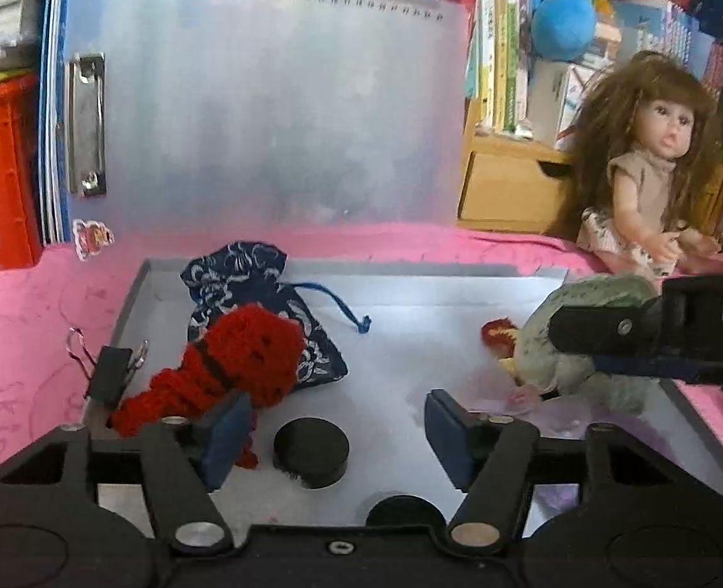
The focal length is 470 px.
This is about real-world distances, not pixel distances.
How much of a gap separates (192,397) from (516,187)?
14.90 inches

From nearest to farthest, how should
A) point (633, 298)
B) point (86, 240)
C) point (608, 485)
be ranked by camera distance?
1. point (608, 485)
2. point (633, 298)
3. point (86, 240)

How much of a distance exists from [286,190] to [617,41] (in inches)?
15.84

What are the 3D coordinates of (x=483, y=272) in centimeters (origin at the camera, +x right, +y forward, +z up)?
(8.3, 31.3, 1.5)

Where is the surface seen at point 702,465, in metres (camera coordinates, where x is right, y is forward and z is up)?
(0.183, 0.189, -0.092)

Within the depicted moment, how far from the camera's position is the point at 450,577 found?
0.052 meters

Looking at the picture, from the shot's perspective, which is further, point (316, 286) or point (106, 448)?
point (316, 286)

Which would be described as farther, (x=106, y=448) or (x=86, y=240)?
(x=86, y=240)

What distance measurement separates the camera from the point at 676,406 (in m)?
0.217

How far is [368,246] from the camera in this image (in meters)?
0.361

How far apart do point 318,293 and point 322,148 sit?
0.425ft

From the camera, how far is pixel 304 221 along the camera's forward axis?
365 millimetres

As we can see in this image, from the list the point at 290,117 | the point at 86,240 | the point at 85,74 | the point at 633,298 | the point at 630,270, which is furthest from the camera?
the point at 630,270

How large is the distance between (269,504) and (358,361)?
0.328 feet

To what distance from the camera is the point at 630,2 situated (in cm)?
44.0

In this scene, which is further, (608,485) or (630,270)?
(630,270)

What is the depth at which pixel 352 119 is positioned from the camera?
34.6 centimetres

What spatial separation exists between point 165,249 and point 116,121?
100 mm

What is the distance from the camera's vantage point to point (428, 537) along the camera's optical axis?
0.062 metres

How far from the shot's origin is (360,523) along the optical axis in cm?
17.0

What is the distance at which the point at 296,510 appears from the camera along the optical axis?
172 mm

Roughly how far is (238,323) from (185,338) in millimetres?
71

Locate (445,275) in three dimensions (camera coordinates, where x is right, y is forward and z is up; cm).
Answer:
(5.5, 30.6, 1.2)
